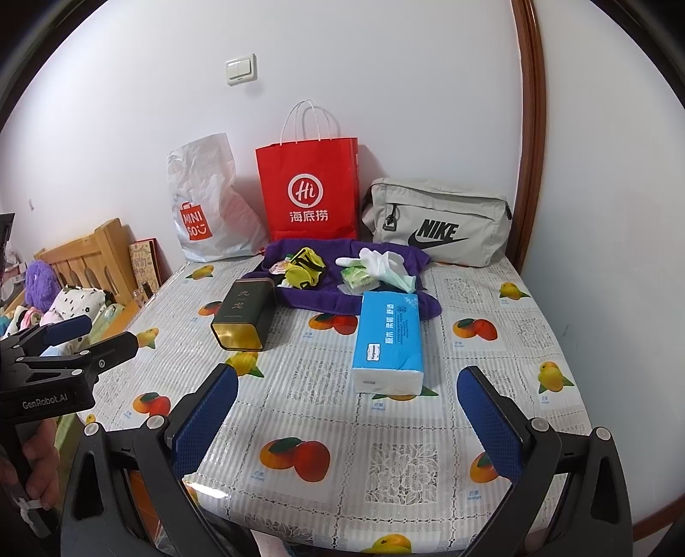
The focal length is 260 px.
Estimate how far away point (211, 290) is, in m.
0.546
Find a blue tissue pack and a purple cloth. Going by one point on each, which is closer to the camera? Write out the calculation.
Blue tissue pack: pixel (388, 354), depth ≈ 31.4 cm
Purple cloth: pixel (324, 298), depth ≈ 46.0 cm
Comparison: 31.4 < 46.0
Closer: blue tissue pack
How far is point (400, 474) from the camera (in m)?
0.236
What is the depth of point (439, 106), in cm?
54.0
